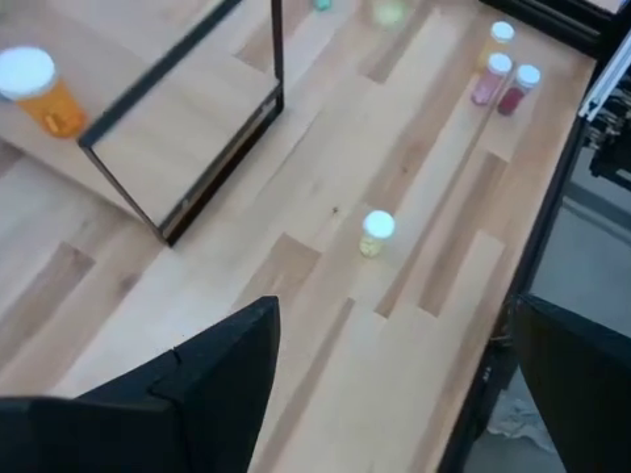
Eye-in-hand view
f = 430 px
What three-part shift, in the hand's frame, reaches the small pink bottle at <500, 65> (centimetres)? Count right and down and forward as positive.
(14.8, -7.8, 41.5)
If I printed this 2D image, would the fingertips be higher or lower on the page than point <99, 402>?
higher
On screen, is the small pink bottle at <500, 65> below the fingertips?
no
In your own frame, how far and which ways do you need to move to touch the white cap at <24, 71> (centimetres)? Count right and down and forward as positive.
(-27.3, -6.7, 26.0)
